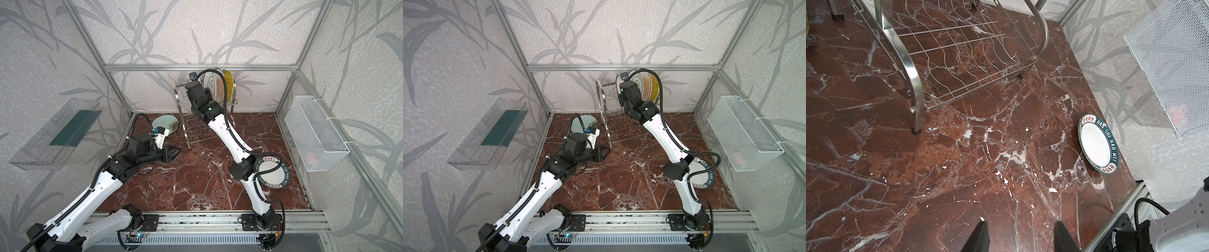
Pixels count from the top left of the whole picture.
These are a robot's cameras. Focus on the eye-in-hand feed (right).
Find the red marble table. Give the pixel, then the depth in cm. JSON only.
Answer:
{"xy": [936, 165], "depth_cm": 33.0}

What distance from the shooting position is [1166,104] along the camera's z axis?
48.7 centimetres

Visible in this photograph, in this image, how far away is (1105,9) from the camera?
0.667 m

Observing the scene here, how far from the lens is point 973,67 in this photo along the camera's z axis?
0.454 m

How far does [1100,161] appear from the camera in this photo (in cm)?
55.9

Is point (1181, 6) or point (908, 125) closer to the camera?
point (908, 125)

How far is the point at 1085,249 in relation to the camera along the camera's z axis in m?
0.411

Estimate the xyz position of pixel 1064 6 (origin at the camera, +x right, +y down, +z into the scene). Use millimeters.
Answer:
(247, -476, 748)

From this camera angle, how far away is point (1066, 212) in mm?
425

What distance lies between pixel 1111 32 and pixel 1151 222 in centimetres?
62.4

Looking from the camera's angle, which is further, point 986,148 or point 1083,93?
point 1083,93

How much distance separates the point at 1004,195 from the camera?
0.368 m

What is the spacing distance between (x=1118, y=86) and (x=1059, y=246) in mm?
758

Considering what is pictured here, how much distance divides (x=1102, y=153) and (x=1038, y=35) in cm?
46.2

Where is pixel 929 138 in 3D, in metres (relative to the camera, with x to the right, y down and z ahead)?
(-0.143, 0.022, 0.342)

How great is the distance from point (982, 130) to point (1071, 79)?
0.435 m

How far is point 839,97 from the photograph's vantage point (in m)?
0.304

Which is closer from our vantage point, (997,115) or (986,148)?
(986,148)
